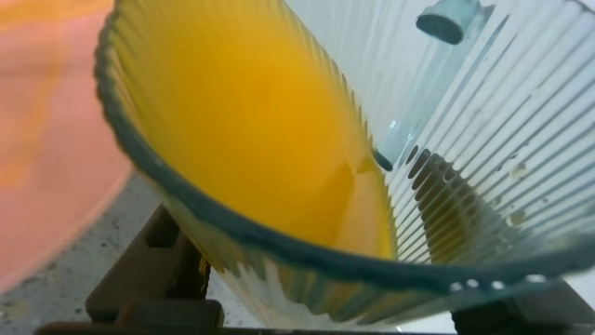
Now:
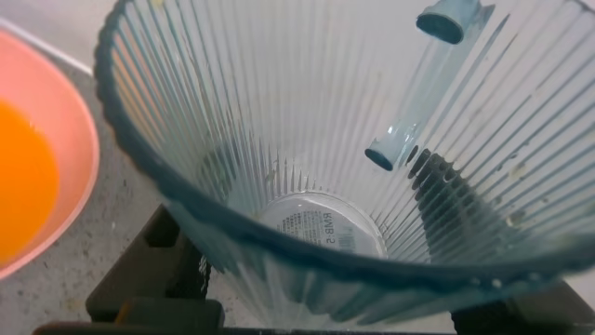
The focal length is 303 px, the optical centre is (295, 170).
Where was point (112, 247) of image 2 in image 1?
[94, 235]
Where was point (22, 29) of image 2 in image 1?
out of view
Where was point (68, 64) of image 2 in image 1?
out of view
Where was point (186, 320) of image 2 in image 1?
on the gripper
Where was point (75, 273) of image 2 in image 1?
[33, 264]
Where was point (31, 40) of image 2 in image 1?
out of view
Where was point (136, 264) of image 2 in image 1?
on the gripper
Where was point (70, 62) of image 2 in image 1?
out of view
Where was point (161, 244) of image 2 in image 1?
on the gripper
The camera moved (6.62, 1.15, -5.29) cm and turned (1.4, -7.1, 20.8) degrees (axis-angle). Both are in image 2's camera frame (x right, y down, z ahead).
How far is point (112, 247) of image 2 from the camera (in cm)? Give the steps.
Match in image 1: (94, 235)
Lens distortion: small
Corrected for the turn = (94, 235) rotated by (-1.4, 7.1, -20.8) degrees = (177, 295)
Disparity in x = 177 - 112 = 65 px
Pixels from centre = 177 - 295 = -118 px
Depth = (focal length * move right - pixels from centre * move ahead) / disparity = (303 * 6.62 - (-118) * (-5.29)) / 65 = (2005.86 - 624.22) / 65 = 1381.64 / 65 = 21.3 cm
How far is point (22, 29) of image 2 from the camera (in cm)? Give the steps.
Match in image 1: out of view, so can't triangulate
Estimated depth ~ 22.9 cm
